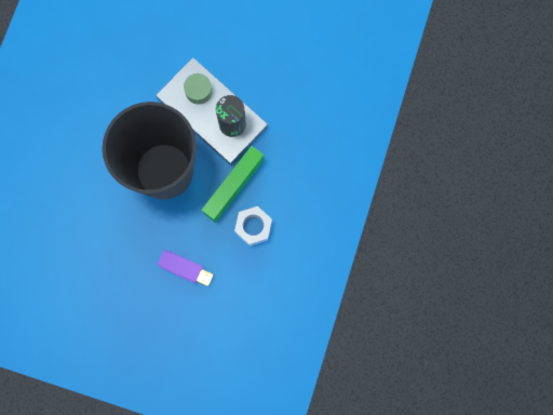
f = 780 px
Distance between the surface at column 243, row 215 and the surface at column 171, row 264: 0.083 m
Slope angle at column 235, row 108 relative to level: 0°
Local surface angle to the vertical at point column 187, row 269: 90°
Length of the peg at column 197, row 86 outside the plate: 0.015 m
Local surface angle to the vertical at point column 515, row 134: 90°
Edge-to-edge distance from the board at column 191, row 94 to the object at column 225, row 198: 0.005 m
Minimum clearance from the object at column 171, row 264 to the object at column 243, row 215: 0.044 m
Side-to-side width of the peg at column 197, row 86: 0.027 m
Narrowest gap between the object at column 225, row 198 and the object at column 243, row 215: 0.014 m
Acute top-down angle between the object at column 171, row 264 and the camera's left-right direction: 25°
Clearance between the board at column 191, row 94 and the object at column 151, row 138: 0.018 m
